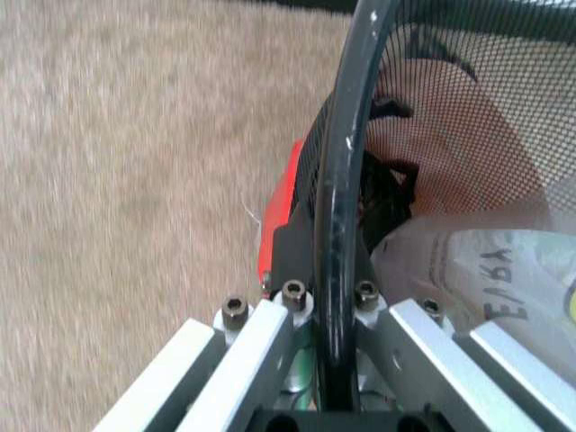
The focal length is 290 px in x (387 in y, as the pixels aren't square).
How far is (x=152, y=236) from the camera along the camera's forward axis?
0.336 m

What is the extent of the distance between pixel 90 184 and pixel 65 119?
6.3 cm

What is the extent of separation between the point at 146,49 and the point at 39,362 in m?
0.284

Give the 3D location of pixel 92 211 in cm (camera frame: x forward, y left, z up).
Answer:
(32.6, 21.8, 0.6)

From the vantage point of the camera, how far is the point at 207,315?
33.7cm

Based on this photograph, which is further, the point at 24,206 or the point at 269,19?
the point at 269,19

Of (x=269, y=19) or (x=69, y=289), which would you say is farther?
(x=269, y=19)

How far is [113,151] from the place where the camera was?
0.336 meters

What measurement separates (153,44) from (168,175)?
123 mm

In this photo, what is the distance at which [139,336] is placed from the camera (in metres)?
0.320

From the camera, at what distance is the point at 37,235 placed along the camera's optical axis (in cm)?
31.4

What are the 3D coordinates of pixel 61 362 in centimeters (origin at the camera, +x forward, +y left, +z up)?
(30.5, 23.6, -11.3)

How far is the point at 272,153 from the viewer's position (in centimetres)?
37.2

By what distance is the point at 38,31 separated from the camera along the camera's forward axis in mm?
329

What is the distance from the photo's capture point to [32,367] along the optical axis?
0.987 feet

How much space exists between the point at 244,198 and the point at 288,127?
0.091m

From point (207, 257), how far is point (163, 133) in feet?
0.405

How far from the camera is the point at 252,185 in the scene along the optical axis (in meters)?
0.363

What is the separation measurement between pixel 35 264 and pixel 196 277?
16.8 cm

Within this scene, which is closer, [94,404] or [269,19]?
[94,404]

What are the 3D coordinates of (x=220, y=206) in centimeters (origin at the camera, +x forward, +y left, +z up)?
(35.3, 7.9, 1.1)
